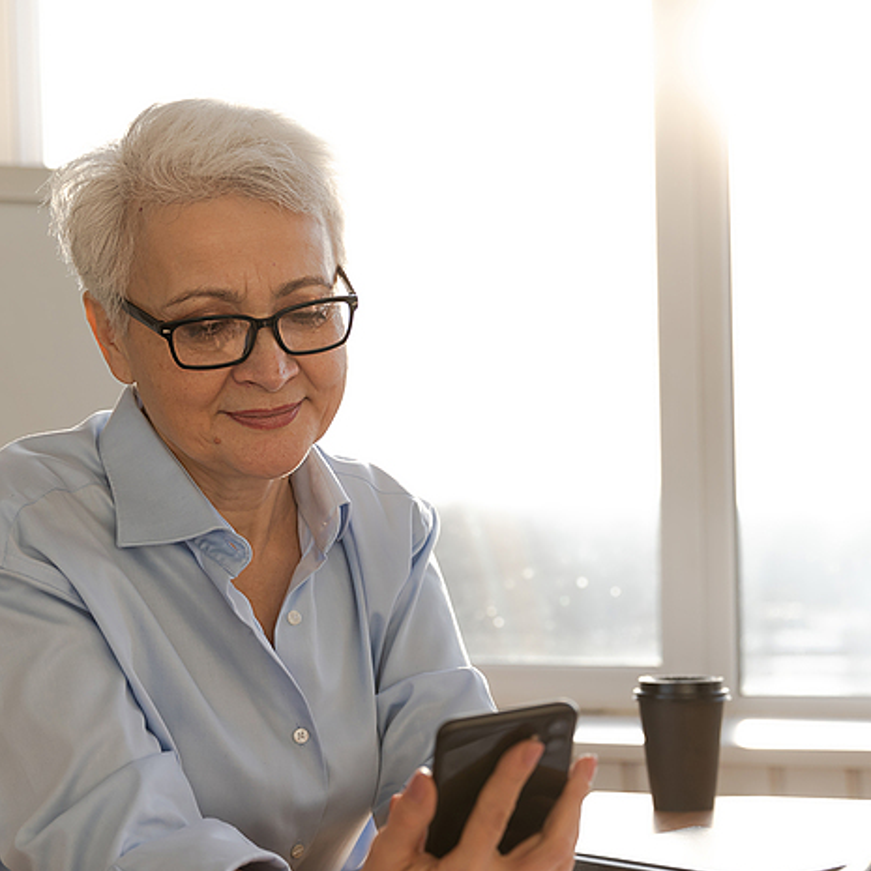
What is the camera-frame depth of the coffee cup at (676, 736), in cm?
138.1
